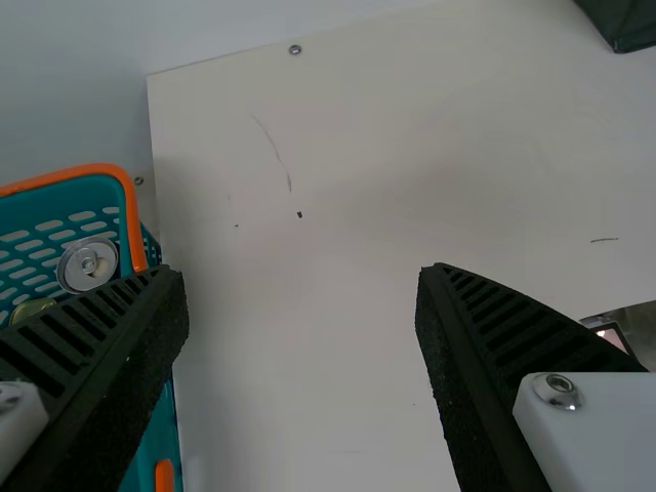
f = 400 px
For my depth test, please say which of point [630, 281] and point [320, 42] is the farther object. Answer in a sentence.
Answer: Of the pair point [630, 281] and point [320, 42], the one farther out is point [320, 42].
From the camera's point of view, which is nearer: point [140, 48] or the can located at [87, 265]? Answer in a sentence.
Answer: Of point [140, 48] and the can located at [87, 265], nearest the camera position is the can located at [87, 265].
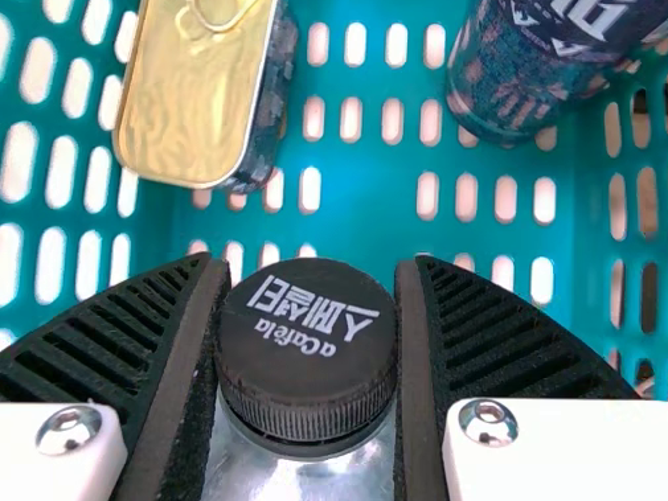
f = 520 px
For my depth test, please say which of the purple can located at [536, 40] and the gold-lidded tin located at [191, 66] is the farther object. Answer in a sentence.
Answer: Of the pair the purple can located at [536, 40] and the gold-lidded tin located at [191, 66], the one farther out is the gold-lidded tin.
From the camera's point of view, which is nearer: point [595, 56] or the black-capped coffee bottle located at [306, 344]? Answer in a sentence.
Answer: Of point [595, 56] and the black-capped coffee bottle located at [306, 344], nearest the camera position is the black-capped coffee bottle located at [306, 344].
